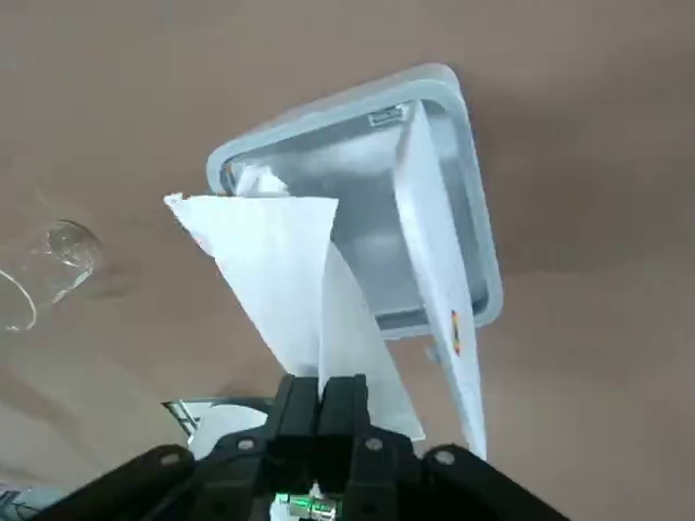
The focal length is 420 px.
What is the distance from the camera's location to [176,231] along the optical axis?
16.63 inches

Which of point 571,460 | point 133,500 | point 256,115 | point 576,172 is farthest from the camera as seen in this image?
point 571,460

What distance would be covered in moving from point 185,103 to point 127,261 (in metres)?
0.200

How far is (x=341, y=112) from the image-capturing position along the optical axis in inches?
8.24

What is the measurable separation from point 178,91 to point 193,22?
0.056 meters

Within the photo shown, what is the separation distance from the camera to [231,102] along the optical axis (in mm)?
340

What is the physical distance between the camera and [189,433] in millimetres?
615

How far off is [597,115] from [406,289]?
0.591ft

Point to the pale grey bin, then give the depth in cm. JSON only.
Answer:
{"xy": [462, 130], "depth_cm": 20.2}

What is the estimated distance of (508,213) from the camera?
0.340m

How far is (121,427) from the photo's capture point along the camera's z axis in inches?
25.54

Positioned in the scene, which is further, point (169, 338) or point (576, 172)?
point (169, 338)

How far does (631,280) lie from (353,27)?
0.299 m

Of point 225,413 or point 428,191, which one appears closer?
point 428,191

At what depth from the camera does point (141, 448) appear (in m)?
0.672

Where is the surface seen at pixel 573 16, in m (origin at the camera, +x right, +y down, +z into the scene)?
(0.142, -0.158, 0.264)

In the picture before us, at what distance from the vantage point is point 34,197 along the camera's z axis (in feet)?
1.438

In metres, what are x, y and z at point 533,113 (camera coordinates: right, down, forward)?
(0.130, -0.108, 0.298)

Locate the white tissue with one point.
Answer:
(283, 271)
